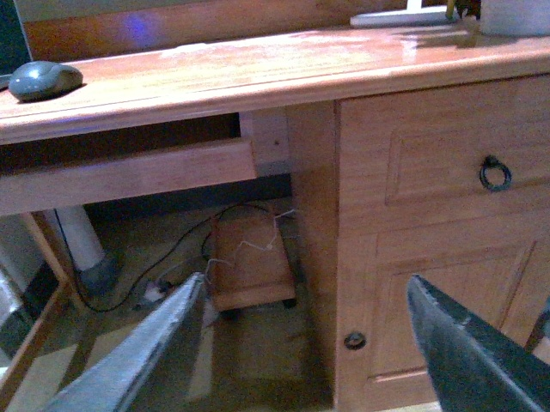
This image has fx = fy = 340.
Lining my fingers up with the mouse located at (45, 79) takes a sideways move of 27.4 cm to the left.
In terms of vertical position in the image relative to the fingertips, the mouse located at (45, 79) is further up.
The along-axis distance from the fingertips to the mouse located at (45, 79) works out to 33.8 cm.
